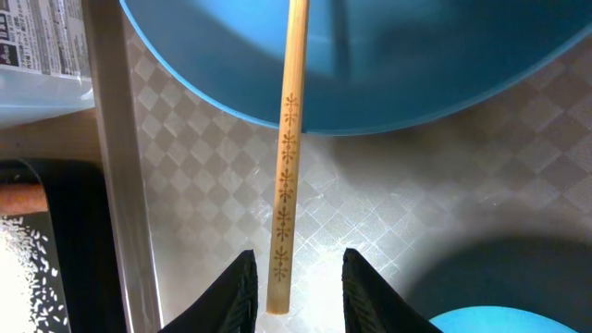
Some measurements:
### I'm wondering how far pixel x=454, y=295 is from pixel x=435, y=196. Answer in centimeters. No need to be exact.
5 centimeters

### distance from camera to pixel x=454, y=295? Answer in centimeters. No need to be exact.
15 centimeters

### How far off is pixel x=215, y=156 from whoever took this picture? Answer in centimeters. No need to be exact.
18 centimeters

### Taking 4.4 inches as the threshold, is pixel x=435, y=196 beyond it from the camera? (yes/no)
Yes

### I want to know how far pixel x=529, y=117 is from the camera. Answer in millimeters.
128 millimeters

